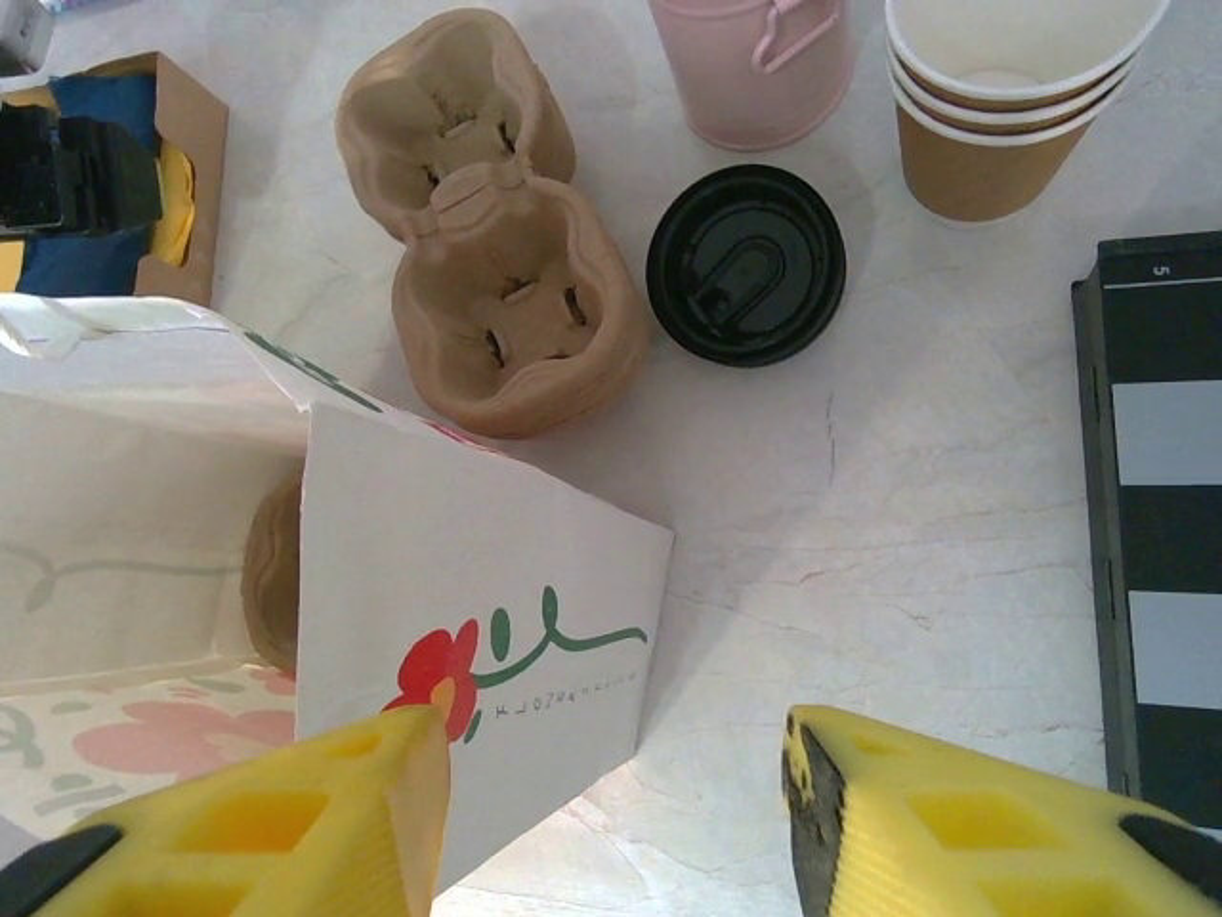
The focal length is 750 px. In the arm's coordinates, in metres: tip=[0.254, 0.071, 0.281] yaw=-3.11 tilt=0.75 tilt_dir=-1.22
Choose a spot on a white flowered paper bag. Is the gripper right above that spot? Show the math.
White flowered paper bag: pixel (518, 575)
Going straight down, the gripper lands at: (777, 675)
Error right in the picture: about -0.056 m
Error up in the picture: about 0.032 m
Picture right, in the arm's axes = (cos(yaw), sin(yaw)) = (cos(-3.11), sin(-3.11)) = (-1.000, -0.032)
Picture up, in the arm's axes = (-sin(yaw), cos(yaw)) = (0.032, -1.000)
Move = error right * picture right + error up * picture up = -0.056 * (-1.000, -0.032) + 0.032 * (0.032, -1.000) = (0.057, -0.030) m
Target = tip + move = (0.254, 0.071) + (0.057, -0.030) = (0.311, 0.041) m
Length of the move = sqrt(0.057^2 + (-0.030)^2) = 0.064 m
Lined up (within 0.02 m)? 0.064 >= 0.02, so no
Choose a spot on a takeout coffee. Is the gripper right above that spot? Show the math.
Takeout coffee: pixel (745, 264)
Going straight down, the gripper lands at: (777, 675)
Error right in the picture: about 0.000 m
Error up in the picture: about 0.190 m
Picture right, in the arm's axes = (cos(yaw), sin(yaw)) = (cos(-3.11), sin(-3.11)) = (-1.000, -0.032)
Picture up, in the arm's axes = (-sin(yaw), cos(yaw)) = (0.032, -1.000)
Move = error right * picture right + error up * picture up = 0.000 * (-1.000, -0.032) + 0.190 * (0.032, -1.000) = (0.006, -0.190) m
Target = tip + move = (0.254, 0.071) + (0.006, -0.190) = (0.260, -0.119) m
Length of the move = sqrt(0.006^2 + (-0.190)^2) = 0.190 m
Lined up (within 0.02 m)? 0.190 >= 0.02, so no
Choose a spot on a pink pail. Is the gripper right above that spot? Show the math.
Pink pail: pixel (749, 79)
Going straight down, the gripper lands at: (777, 675)
Error right in the picture: about 0.009 m, after correcting for the viewing angle (in raw pixels, the point is left of the landing spot)
Error up in the picture: about 0.268 m
Picture right, in the arm's axes = (cos(yaw), sin(yaw)) = (cos(-3.11), sin(-3.11)) = (-1.000, -0.032)
Picture up, in the arm's axes = (-sin(yaw), cos(yaw)) = (0.032, -1.000)
Move = error right * picture right + error up * picture up = 0.009 * (-1.000, -0.032) + 0.268 * (0.032, -1.000) = (0.000, -0.268) m
Target = tip + move = (0.254, 0.071) + (0.000, -0.268) = (0.254, -0.197) m
Length of the move = sqrt(0.000^2 + (-0.268)^2) = 0.268 m
Lined up (within 0.02 m)? 0.268 >= 0.02, so no
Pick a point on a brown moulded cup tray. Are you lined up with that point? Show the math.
Brown moulded cup tray: pixel (501, 287)
Going straight down, the gripper lands at: (777, 675)
Error right in the picture: about -0.120 m
Error up in the picture: about 0.189 m
Picture right, in the arm's axes = (cos(yaw), sin(yaw)) = (cos(-3.11), sin(-3.11)) = (-1.000, -0.032)
Picture up, in the arm's axes = (-sin(yaw), cos(yaw)) = (0.032, -1.000)
Move = error right * picture right + error up * picture up = -0.120 * (-1.000, -0.032) + 0.189 * (0.032, -1.000) = (0.126, -0.185) m
Target = tip + move = (0.254, 0.071) + (0.126, -0.185) = (0.380, -0.114) m
Length of the move = sqrt(0.126^2 + (-0.185)^2) = 0.224 m
Lined up (within 0.02 m)? 0.224 >= 0.02, so no
